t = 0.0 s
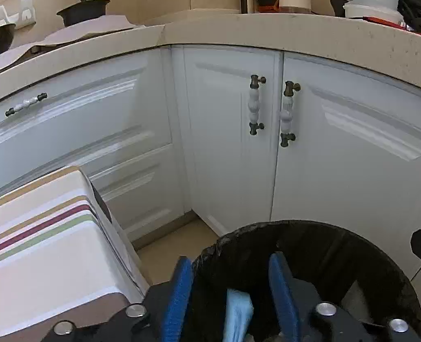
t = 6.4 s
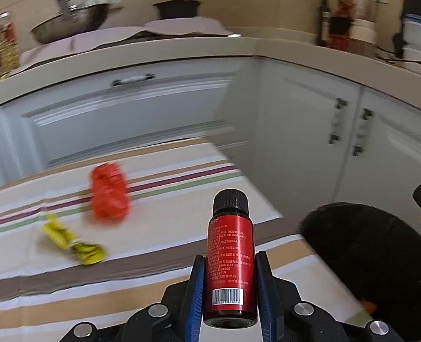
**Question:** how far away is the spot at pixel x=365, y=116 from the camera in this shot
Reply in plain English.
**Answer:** From where the picture was taken, the spot at pixel x=365, y=116 is about 45.4 centimeters away.

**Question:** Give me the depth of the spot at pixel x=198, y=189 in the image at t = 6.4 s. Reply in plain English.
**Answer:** Looking through the camera, the spot at pixel x=198, y=189 in the image at t = 6.4 s is about 32.1 centimeters away.

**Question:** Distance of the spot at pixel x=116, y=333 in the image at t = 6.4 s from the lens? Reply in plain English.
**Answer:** The camera is separated from the spot at pixel x=116, y=333 in the image at t = 6.4 s by 6.7 centimeters.

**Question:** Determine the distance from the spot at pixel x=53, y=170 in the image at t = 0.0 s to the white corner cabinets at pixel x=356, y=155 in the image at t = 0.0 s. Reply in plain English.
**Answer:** Between the spot at pixel x=53, y=170 in the image at t = 0.0 s and the white corner cabinets at pixel x=356, y=155 in the image at t = 0.0 s, the distance is 70.9 centimeters.

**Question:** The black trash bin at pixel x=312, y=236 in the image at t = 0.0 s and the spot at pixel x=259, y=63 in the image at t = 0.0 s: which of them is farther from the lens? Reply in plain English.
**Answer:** Given the black trash bin at pixel x=312, y=236 in the image at t = 0.0 s and the spot at pixel x=259, y=63 in the image at t = 0.0 s, the farther one from the lens is the spot at pixel x=259, y=63 in the image at t = 0.0 s.

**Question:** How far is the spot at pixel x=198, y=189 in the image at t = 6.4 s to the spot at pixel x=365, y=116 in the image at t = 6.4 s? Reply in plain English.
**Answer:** The spot at pixel x=198, y=189 in the image at t = 6.4 s and the spot at pixel x=365, y=116 in the image at t = 6.4 s are 39.8 centimeters apart.

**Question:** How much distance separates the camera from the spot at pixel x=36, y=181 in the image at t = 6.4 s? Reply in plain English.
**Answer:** As far as I can tell, the spot at pixel x=36, y=181 in the image at t = 6.4 s is 35.7 centimeters from the camera.

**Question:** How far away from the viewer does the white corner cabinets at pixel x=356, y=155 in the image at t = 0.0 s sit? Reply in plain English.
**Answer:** The camera is separated from the white corner cabinets at pixel x=356, y=155 in the image at t = 0.0 s by 32.9 centimeters.

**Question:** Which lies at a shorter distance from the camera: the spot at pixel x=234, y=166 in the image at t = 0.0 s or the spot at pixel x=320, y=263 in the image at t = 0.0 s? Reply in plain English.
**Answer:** Between the spot at pixel x=234, y=166 in the image at t = 0.0 s and the spot at pixel x=320, y=263 in the image at t = 0.0 s, the one more in the foreground is the spot at pixel x=320, y=263 in the image at t = 0.0 s.

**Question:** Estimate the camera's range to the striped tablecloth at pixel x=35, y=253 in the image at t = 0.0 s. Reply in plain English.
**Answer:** Measured from the camera, the striped tablecloth at pixel x=35, y=253 in the image at t = 0.0 s is 19.2 centimeters away.

